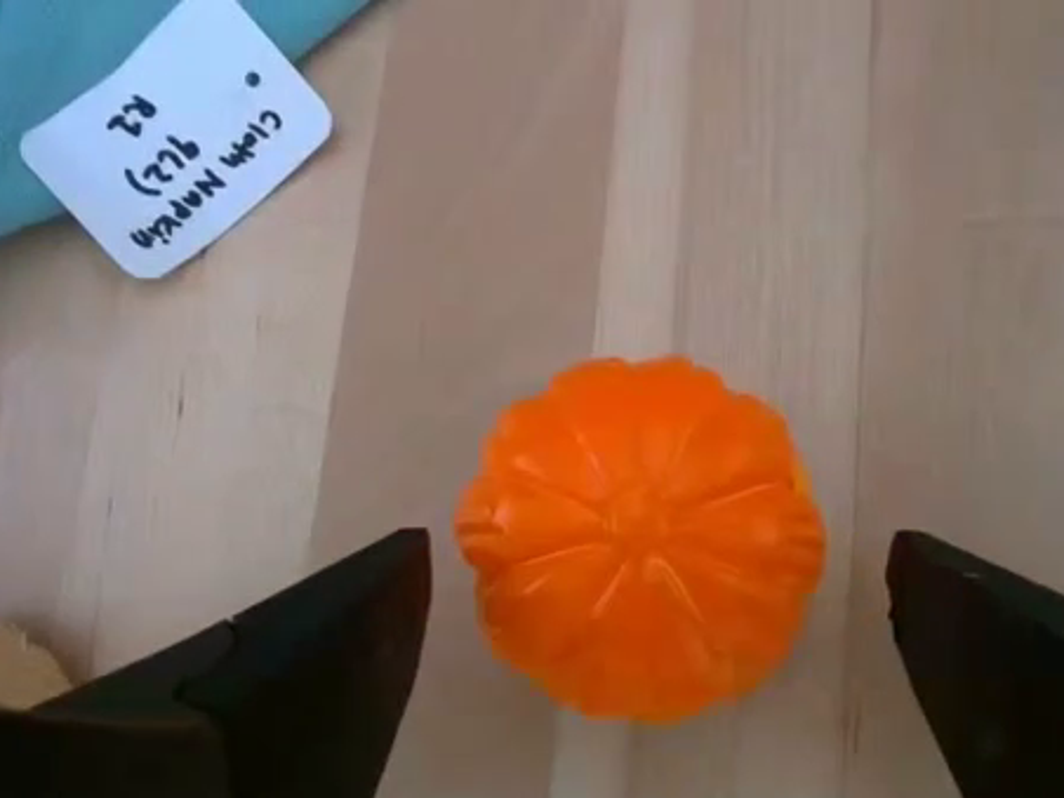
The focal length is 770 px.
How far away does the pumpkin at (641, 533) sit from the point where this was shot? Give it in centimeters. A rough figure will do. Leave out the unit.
9
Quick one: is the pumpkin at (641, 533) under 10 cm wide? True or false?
true
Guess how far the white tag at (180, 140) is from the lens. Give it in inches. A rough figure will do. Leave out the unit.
6
